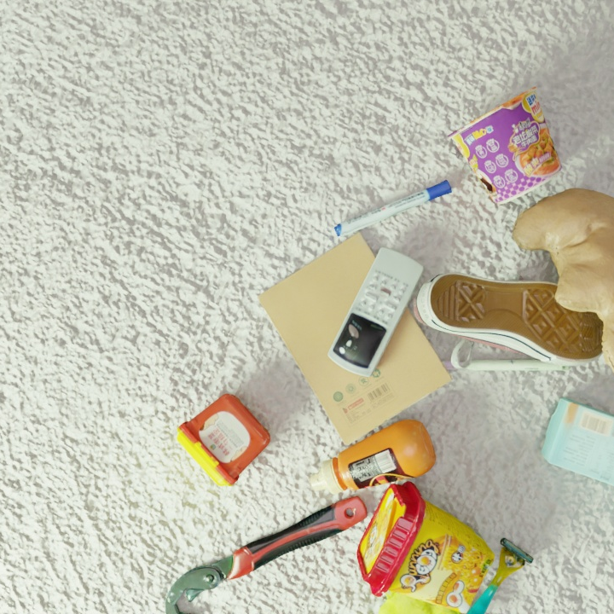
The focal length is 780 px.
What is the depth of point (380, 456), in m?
0.876
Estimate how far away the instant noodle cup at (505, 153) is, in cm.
87.9
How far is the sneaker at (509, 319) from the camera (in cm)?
88.6
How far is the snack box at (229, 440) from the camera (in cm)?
90.6
